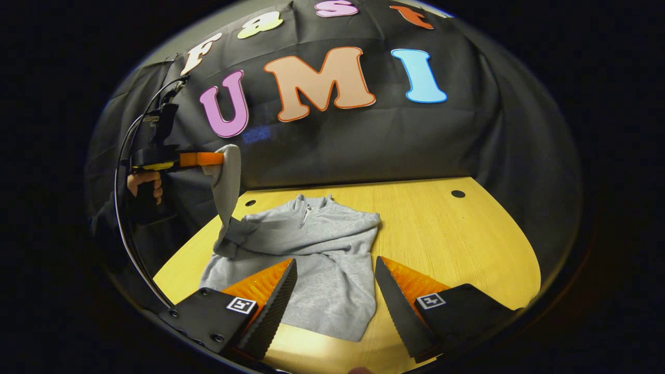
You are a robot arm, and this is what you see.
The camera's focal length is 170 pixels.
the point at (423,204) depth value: 46.0cm.
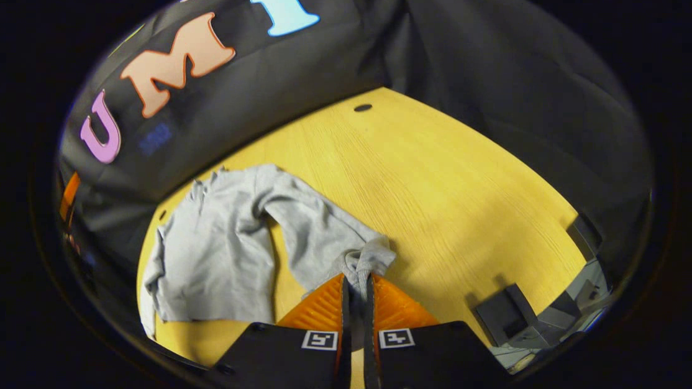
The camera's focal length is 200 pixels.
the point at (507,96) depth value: 39.0cm.
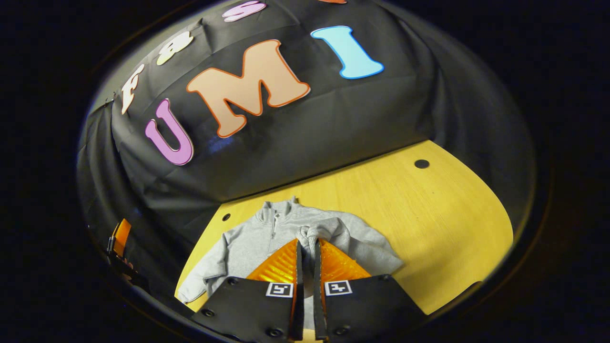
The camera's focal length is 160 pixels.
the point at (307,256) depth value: 11.3cm.
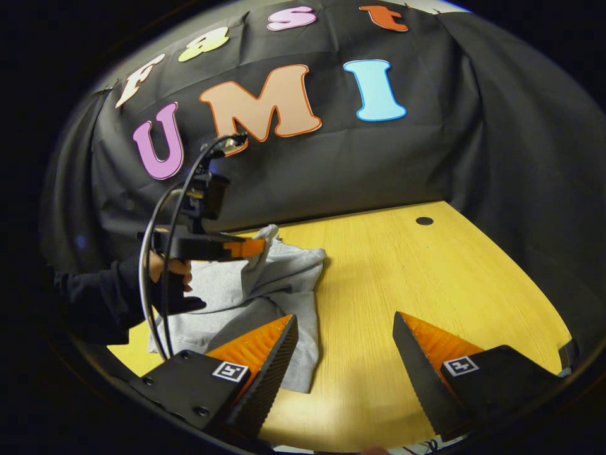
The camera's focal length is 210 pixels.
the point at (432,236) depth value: 44.3cm.
